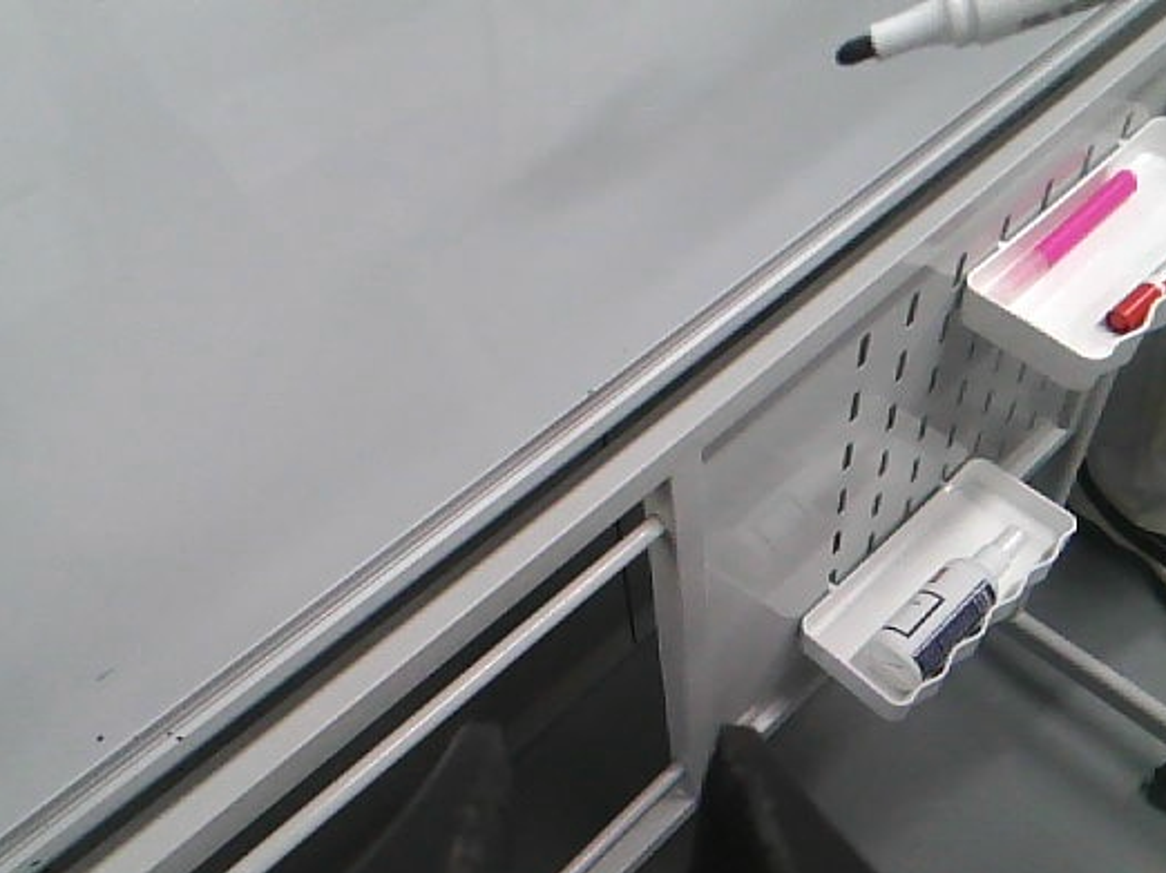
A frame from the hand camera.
What does the small white bottle at (945, 612) measure across? Round it. Use a full sentence.
In reality, the small white bottle at (945, 612) is 4 cm wide.
Tell me how far into the scene the small white bottle at (945, 612) sits, measured from the camera. Round it. Use a full sentence.
The camera depth at the small white bottle at (945, 612) is 70 cm.
